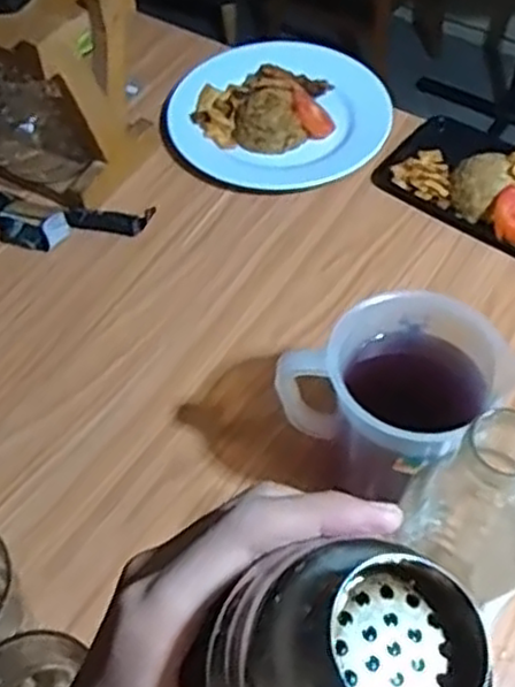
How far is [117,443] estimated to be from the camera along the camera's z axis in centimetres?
68.8

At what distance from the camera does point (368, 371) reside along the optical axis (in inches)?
24.08

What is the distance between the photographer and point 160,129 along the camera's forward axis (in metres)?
0.90

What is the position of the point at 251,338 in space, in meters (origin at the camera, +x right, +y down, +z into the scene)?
(-0.006, -0.005, 0.748)

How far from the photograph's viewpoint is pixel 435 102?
2.70m

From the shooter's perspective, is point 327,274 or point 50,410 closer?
point 50,410

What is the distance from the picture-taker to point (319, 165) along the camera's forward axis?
881mm

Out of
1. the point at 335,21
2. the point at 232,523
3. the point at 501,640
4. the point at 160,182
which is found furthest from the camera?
the point at 335,21

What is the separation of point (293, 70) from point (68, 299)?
0.41 meters

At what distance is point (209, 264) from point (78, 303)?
0.14m

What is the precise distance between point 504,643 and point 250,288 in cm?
38.7

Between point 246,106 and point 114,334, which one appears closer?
point 114,334

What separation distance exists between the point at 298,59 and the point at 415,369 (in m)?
0.52

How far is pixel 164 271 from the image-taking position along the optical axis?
2.620ft

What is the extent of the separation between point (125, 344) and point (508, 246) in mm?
393

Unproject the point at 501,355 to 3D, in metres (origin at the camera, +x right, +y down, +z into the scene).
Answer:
(0.165, 0.008, 0.533)

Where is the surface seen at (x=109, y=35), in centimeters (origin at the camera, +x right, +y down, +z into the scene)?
(-14.1, -29.3, 73.7)

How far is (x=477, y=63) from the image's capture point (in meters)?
2.61

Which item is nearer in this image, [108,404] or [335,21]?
[108,404]

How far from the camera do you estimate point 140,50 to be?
39.69 inches

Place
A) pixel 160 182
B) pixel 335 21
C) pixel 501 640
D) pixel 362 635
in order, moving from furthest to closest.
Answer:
pixel 335 21 → pixel 160 182 → pixel 501 640 → pixel 362 635

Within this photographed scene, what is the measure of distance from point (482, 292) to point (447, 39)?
2127mm

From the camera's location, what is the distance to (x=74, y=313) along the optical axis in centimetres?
76.7
